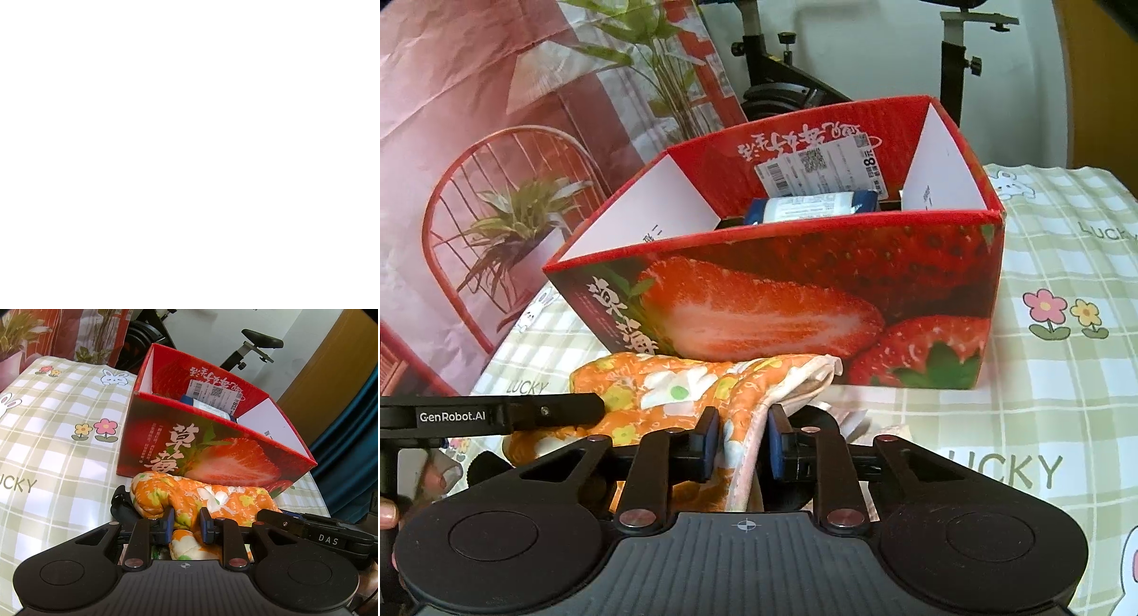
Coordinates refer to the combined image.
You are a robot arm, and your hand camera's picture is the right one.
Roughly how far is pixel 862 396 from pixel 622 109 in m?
0.794

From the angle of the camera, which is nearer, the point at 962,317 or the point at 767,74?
the point at 962,317

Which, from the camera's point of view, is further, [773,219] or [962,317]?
[773,219]

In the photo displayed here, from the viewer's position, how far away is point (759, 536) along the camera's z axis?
53 millimetres

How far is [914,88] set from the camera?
0.871 metres

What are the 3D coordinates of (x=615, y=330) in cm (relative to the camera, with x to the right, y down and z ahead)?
(-10.5, -0.1, 28.3)

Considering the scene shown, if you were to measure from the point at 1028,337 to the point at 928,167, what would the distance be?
0.153 meters

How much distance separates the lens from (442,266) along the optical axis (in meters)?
0.465

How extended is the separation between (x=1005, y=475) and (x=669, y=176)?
0.423m

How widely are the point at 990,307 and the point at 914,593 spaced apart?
15.0 cm

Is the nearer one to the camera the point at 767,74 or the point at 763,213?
the point at 763,213

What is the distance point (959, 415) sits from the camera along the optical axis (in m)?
0.185

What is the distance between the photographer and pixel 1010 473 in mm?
144

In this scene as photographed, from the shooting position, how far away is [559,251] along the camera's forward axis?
0.268 metres

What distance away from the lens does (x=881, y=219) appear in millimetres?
132

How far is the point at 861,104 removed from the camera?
0.892 ft

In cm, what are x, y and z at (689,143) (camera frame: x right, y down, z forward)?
(-6.0, -21.6, 36.6)

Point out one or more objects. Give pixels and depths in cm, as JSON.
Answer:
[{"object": "box", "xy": [806, 294], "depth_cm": 17.9}, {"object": "printed backdrop", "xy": [498, 142], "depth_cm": 48.4}]
